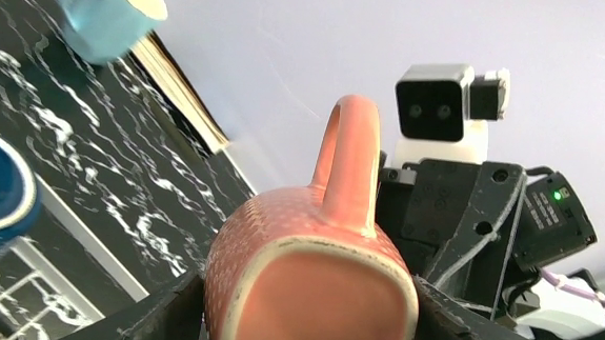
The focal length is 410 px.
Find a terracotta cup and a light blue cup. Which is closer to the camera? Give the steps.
Terracotta cup: pixel (311, 301), depth ≈ 10.4 cm
Light blue cup: pixel (113, 11), depth ≈ 45.7 cm
Depths: 10.4 < 45.7
Closer to the camera: terracotta cup
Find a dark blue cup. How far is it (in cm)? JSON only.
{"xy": [7, 205], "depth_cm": 22.3}
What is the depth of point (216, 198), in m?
0.618
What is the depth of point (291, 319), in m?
0.105
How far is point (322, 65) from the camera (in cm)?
68.6
